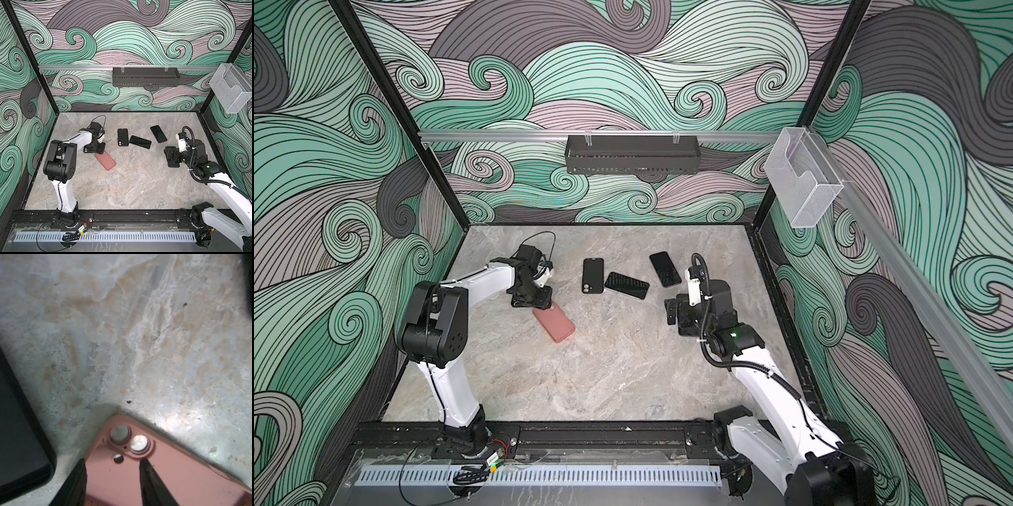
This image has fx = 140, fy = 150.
I want to know how far the pink case located at (164, 472) is from the camera.
(A) 11.5 centimeters
(B) 6.7 centimeters
Answer: (A) 11.5 centimeters
Report the depth value at the surface at (92, 287).
(A) 16.6 centimeters
(B) 8.2 centimeters
(C) 4.1 centimeters
Answer: (B) 8.2 centimeters
Estimate the true distance between the pink case located at (164, 472) and the surface at (22, 429).
(A) 21.8 centimeters
(B) 11.0 centimeters
(C) 5.5 centimeters
Answer: (B) 11.0 centimeters
Tell me how far into the scene the surface at (189, 415) sits, measured from the camera.
(A) 21.4 centimeters
(B) 11.2 centimeters
Answer: (B) 11.2 centimeters
What distance is the surface at (203, 317) from the camera at?
(A) 29.2 centimeters
(B) 17.0 centimeters
(C) 9.9 centimeters
(D) 50.3 centimeters
Answer: (C) 9.9 centimeters
